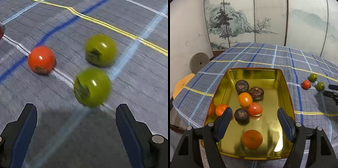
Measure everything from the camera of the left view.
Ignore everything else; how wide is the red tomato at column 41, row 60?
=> 1.3 inches
